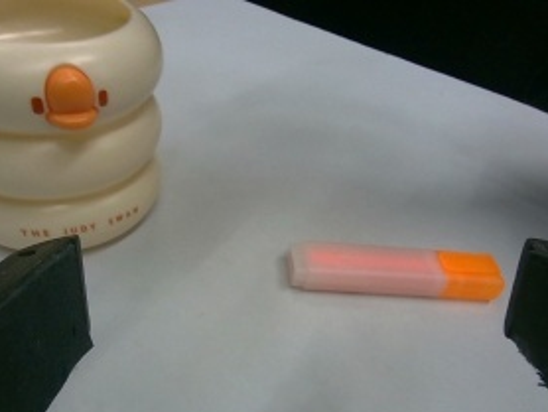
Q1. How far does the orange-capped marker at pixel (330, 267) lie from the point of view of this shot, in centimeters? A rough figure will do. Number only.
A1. 21

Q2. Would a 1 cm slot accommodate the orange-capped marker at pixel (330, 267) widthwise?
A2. no

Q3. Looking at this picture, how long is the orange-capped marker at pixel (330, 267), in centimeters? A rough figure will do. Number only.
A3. 11

